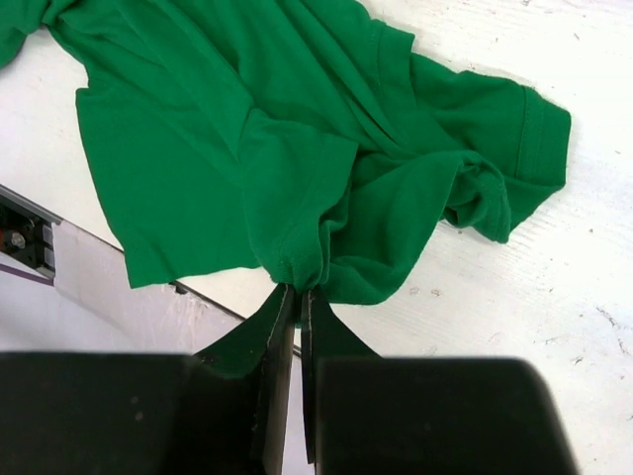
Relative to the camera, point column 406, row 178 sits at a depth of 22.5 centimeters.
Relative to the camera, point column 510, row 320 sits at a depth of 26.0 centimeters.
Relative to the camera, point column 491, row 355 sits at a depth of 28.0 centimeters.
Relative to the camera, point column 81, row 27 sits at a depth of 29.1 centimeters.
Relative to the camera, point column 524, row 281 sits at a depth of 24.8 centimeters.
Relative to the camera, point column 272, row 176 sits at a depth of 20.9 centimeters.
